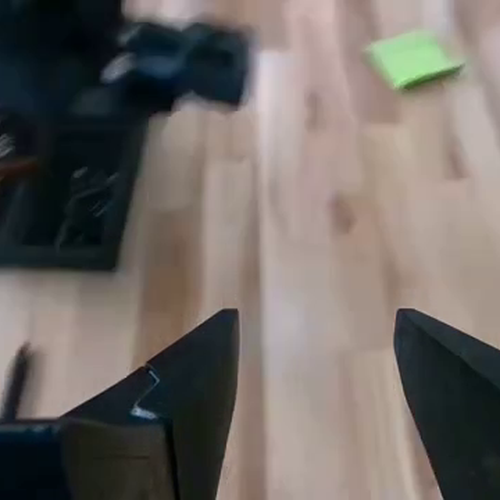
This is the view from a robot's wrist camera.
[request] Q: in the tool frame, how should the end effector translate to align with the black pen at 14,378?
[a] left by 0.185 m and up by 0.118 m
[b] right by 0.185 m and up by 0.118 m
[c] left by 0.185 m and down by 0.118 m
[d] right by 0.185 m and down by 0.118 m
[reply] c
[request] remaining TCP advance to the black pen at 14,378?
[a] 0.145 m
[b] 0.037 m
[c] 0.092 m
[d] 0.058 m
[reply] a
